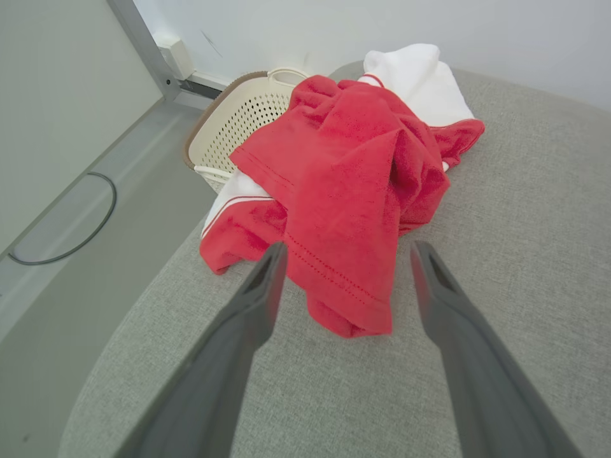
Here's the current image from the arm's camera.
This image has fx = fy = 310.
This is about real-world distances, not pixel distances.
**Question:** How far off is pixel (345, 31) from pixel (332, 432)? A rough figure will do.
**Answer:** approx. 0.60 m

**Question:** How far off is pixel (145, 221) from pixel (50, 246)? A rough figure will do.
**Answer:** approx. 0.21 m

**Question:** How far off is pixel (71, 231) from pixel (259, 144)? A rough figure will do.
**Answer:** approx. 0.68 m

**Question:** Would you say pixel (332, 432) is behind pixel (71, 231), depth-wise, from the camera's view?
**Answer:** nope

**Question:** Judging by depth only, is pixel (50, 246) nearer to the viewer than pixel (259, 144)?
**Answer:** nope

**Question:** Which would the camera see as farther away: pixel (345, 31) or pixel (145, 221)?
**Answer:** pixel (145, 221)

